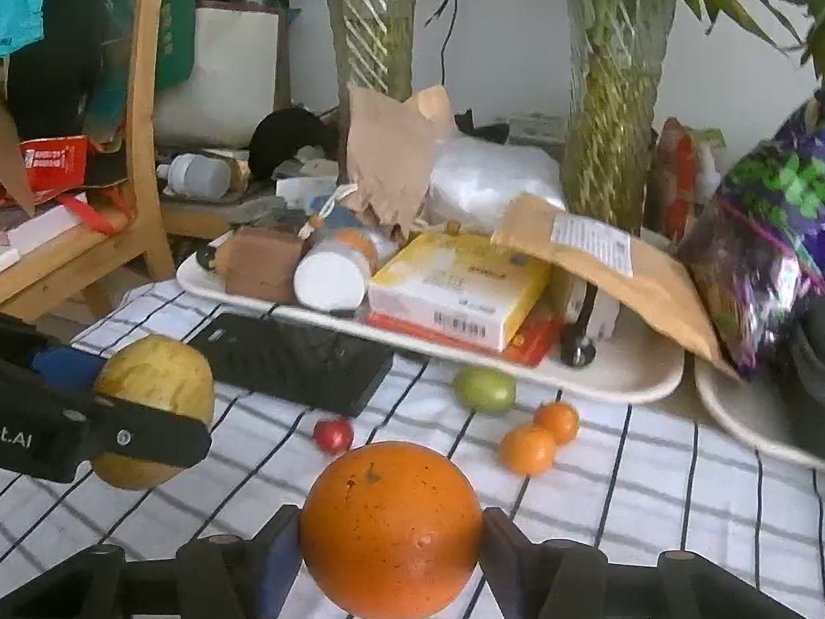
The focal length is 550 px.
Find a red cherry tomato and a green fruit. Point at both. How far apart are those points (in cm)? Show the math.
Red cherry tomato: pixel (335, 433), depth ≈ 30.5 cm
Green fruit: pixel (486, 389), depth ≈ 32.4 cm
Offset across the image ≈ 9.1 cm
Depth offset = 32.4 - 30.5 = 1.9 cm
Straight-line distance = √(offset across the image² + depth offset²) = √(9.1² + 1.9²) = 9.3 cm
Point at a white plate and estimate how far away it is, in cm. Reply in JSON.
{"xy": [637, 367], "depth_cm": 35.6}
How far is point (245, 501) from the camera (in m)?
0.28
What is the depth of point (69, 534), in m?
0.26
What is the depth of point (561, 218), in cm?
37.4
